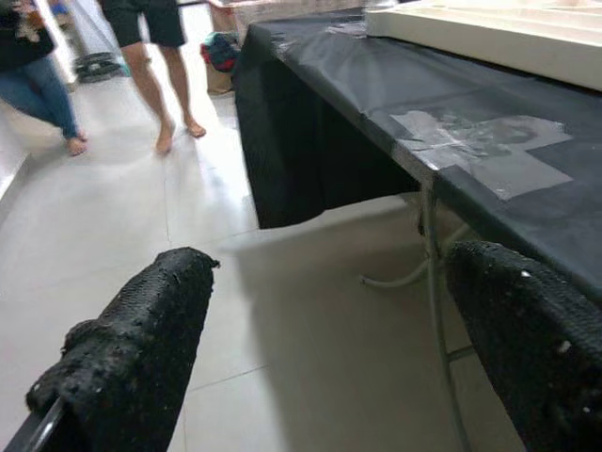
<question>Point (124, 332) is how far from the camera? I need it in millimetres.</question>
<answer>62 mm</answer>
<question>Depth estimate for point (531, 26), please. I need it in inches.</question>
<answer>16.8 in</answer>
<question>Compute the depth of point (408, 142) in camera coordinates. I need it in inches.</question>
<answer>12.1 in</answer>
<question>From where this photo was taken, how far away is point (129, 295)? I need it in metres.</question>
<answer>0.071 m</answer>
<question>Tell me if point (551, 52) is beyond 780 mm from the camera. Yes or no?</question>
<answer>No</answer>
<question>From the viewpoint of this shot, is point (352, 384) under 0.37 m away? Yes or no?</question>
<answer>No</answer>
